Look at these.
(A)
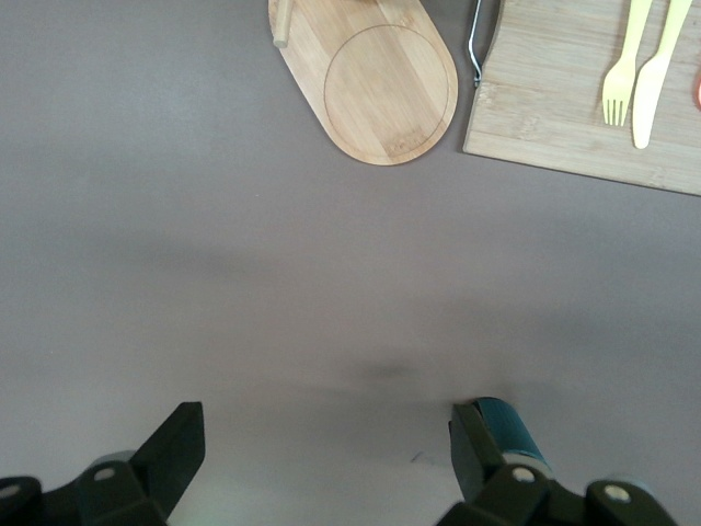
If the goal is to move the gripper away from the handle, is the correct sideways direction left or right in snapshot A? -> left
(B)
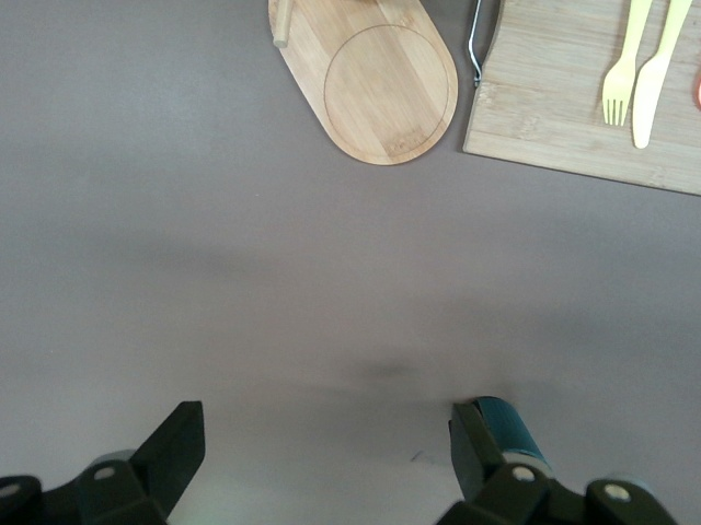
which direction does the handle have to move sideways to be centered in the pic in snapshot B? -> left
